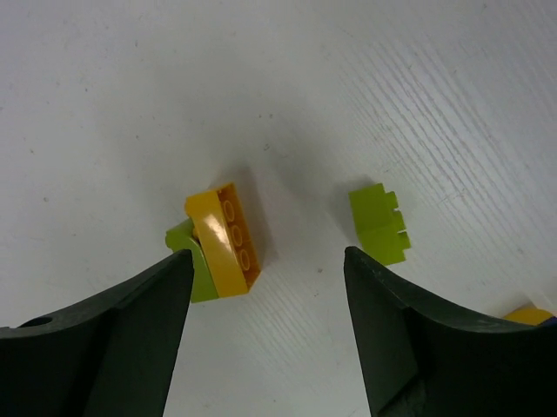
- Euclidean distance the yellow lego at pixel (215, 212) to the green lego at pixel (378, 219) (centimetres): 9.0
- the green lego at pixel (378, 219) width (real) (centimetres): 2.6
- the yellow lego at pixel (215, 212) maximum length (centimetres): 6.3
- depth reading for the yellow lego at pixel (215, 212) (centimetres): 19.3
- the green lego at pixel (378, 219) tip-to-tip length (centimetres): 4.6
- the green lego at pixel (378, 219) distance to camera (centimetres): 19.0
